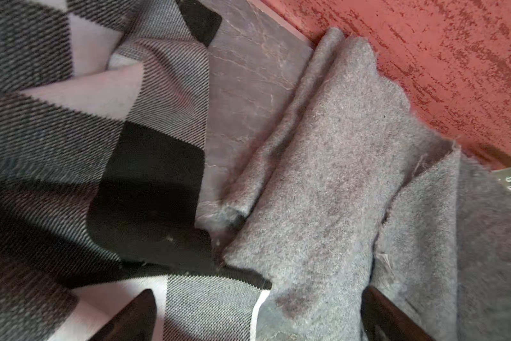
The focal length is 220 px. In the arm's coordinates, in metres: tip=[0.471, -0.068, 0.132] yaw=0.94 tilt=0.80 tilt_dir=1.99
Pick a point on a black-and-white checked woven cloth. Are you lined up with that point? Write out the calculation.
Black-and-white checked woven cloth: at (53, 134)
Where the gripper would land if it went straight down: (215, 268)
Offset right in the picture ≈ -0.100 m
Offset up in the picture ≈ 0.079 m
Picture right, in the arm's axes = (cos(yaw), sin(yaw)) = (cos(0.94), sin(0.94)) = (0.590, 0.808)
Picture up, in the arm's axes = (-sin(yaw), cos(yaw)) = (-0.808, 0.590)
Move = offset right * picture right + offset up * picture up = -0.100 * (0.590, 0.808) + 0.079 * (-0.808, 0.590) = (-0.123, -0.034) m
Target = tip + move = (0.471, -0.068) + (-0.123, -0.034) = (0.348, -0.102) m
Distance to move = sqrt((-0.123)^2 + (-0.034)^2) = 0.128 m
Lined up (within 0.02 m)? 0.128 >= 0.02, so no
